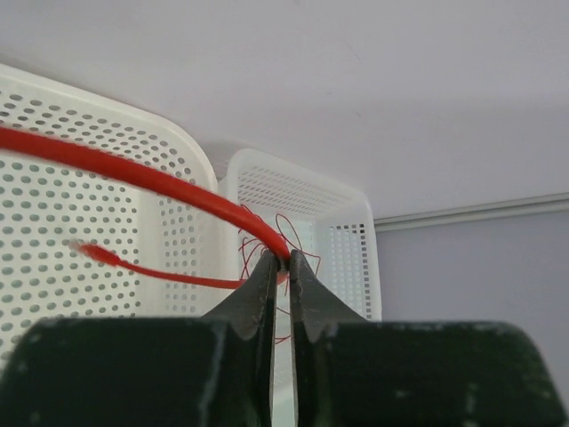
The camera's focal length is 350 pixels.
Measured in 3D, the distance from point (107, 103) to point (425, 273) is 72.2 cm.
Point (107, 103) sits 26.6 cm from the camera.
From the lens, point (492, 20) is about 20.2 cm away.
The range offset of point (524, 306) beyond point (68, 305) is 37.0 cm.
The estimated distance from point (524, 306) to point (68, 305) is 75.6 cm.
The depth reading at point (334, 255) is 62.0 cm.
